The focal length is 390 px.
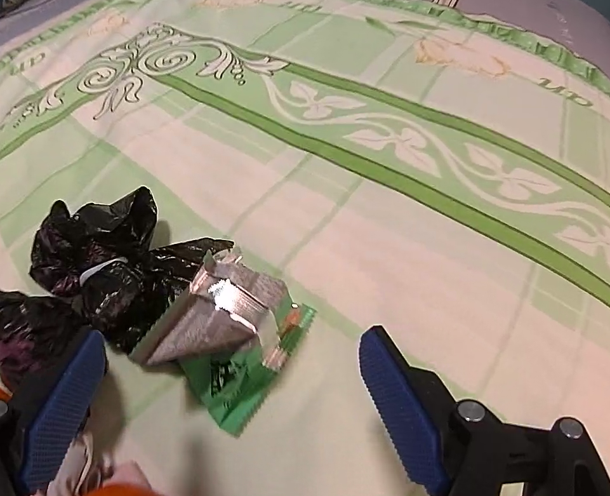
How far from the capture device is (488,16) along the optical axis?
51.5 cm

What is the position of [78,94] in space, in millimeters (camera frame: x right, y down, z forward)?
(-247, -171, 356)

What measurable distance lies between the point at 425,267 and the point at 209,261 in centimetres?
12.1

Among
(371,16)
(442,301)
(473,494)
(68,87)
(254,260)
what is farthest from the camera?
(371,16)

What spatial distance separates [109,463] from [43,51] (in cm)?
59.6

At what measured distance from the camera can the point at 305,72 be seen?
35.1 centimetres

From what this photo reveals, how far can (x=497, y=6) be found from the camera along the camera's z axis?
24.31 inches

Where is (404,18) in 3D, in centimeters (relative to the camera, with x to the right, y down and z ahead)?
(13.6, -27.9, 41.8)

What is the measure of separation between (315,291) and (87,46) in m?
0.487

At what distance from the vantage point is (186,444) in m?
0.163

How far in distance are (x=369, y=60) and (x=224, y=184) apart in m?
0.207

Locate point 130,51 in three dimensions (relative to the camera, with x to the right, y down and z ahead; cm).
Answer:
(-21.1, -24.9, 40.9)

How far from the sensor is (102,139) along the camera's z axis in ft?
0.997

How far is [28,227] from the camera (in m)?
0.244

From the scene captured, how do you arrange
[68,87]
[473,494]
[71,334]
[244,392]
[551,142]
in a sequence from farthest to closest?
1. [68,87]
2. [551,142]
3. [244,392]
4. [71,334]
5. [473,494]

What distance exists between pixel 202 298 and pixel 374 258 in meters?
0.108

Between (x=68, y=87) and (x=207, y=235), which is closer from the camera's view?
(x=207, y=235)

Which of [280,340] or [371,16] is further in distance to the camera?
[371,16]

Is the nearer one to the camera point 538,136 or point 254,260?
point 254,260

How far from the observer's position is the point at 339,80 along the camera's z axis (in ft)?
1.101

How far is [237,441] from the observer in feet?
0.545

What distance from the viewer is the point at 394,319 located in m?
0.200

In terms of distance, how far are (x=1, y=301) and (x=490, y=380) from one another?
0.233m
